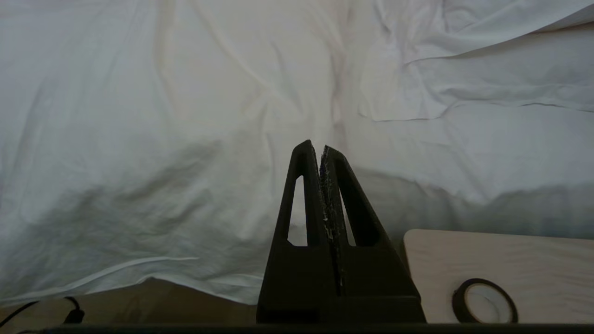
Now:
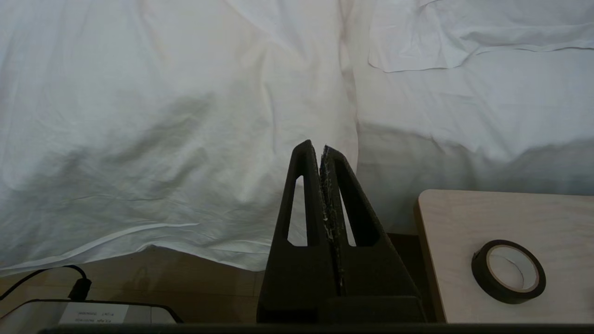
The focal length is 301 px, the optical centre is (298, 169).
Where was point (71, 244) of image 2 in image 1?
[75, 275]
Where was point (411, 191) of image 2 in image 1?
[397, 231]
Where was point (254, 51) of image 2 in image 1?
[257, 105]
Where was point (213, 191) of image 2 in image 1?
[215, 228]
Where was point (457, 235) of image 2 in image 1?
[439, 273]
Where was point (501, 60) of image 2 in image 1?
[476, 112]
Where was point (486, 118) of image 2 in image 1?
[464, 164]
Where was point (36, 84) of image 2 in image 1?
[60, 127]
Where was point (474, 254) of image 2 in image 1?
[454, 291]
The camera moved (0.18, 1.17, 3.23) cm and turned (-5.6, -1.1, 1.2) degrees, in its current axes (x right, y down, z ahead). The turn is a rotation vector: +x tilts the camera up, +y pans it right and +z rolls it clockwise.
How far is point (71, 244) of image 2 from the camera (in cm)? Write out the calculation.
Match in image 1: (75, 275)
Lens distortion: small
Without the rotation = (75, 275) rotated by (5.6, 1.1, -1.2) degrees = (92, 246)
Disparity in x = 92 - 71 = 21 px
Pixels from centre = 92 - 298 = -206 px
Depth = (focal length × move right - pixels from centre × move ahead) / disparity = (301 × 0.18 - (-206) × 3.23) / 21 = (54.18 - (-665.38)) / 21 = 719.56 / 21 = 34.3 cm
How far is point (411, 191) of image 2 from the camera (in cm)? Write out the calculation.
Match in image 1: (397, 231)
Lens distortion: small
Without the rotation = (397, 231) rotated by (5.6, 1.1, -1.2) degrees = (403, 199)
Disparity in x = 403 - 411 = -8 px, too small to triangulate
Depth by eye ≈ 40.1 cm
